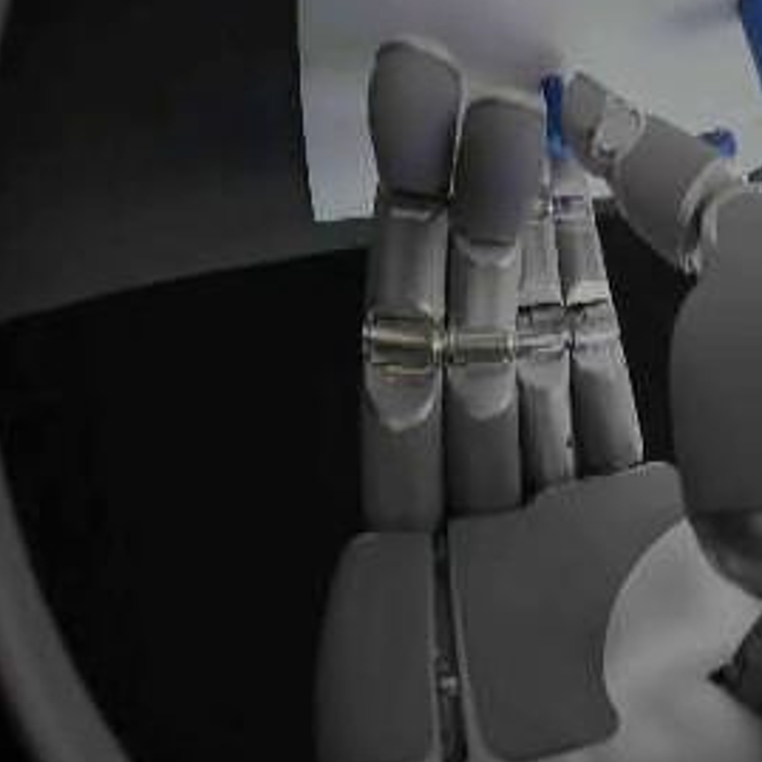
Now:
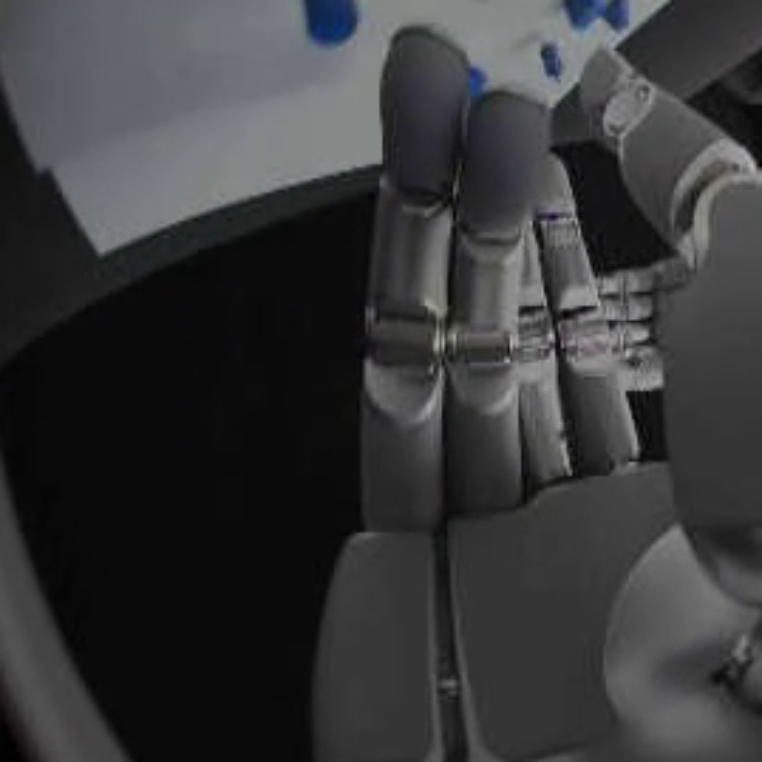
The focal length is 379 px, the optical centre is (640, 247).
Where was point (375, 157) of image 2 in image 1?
[611, 192]
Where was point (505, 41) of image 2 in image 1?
out of view
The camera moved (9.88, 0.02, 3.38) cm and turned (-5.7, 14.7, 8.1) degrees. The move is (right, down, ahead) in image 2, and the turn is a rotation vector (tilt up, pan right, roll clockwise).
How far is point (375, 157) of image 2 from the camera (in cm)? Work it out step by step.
Match in image 1: (611, 192)
Lens distortion: too large to triangulate
Depth by eye ~ 24.6 cm
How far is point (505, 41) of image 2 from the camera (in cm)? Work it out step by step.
Match in image 1: out of view, so can't triangulate
Depth by eye ~ 22.6 cm
